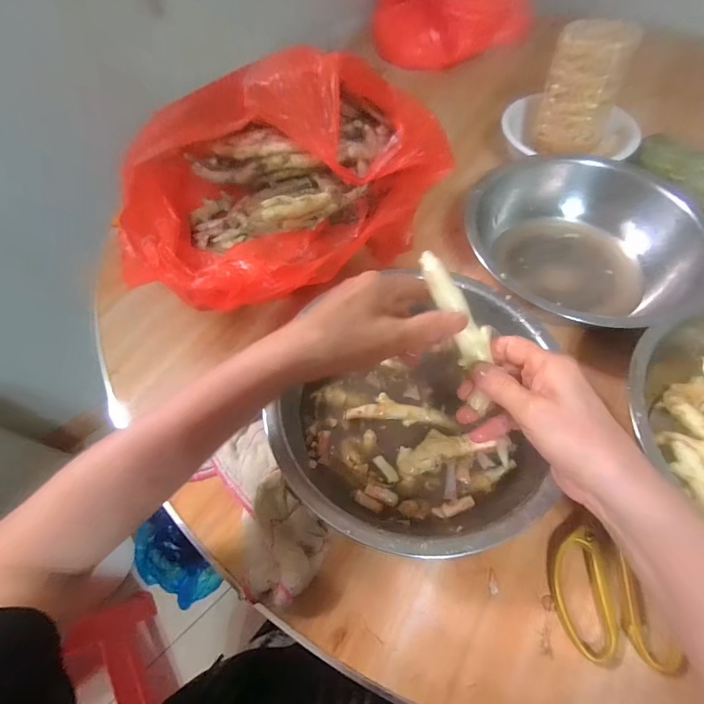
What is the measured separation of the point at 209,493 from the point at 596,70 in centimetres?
70.3

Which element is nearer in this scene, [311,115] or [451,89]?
[311,115]

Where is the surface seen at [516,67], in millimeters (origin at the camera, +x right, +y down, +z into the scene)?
(330, -569, 755)

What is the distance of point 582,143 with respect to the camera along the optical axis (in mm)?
552

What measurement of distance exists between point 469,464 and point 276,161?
0.447 m

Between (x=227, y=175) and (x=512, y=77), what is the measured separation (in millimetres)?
603

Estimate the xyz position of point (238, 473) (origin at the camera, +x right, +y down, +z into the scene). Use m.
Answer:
(-0.115, 0.122, 0.381)

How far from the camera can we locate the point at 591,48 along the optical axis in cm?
48.6

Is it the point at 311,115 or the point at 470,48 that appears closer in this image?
the point at 311,115

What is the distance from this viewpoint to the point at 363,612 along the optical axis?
331 millimetres

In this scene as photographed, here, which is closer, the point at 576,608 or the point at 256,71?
the point at 576,608

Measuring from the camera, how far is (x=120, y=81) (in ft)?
2.238

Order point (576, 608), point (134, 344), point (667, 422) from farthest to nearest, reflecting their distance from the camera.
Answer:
1. point (134, 344)
2. point (667, 422)
3. point (576, 608)

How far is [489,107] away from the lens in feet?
2.305

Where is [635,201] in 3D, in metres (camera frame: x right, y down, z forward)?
(0.371, -0.197, 0.494)

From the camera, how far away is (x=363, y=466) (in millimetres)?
361

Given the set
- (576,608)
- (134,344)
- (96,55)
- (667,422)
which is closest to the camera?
(576,608)

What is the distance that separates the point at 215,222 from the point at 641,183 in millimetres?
580

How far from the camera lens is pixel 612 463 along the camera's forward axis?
0.748ft

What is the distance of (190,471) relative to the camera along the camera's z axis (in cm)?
27.5

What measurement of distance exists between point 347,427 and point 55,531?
0.236 m

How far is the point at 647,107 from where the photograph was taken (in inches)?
28.87

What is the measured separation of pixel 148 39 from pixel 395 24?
1.585 feet
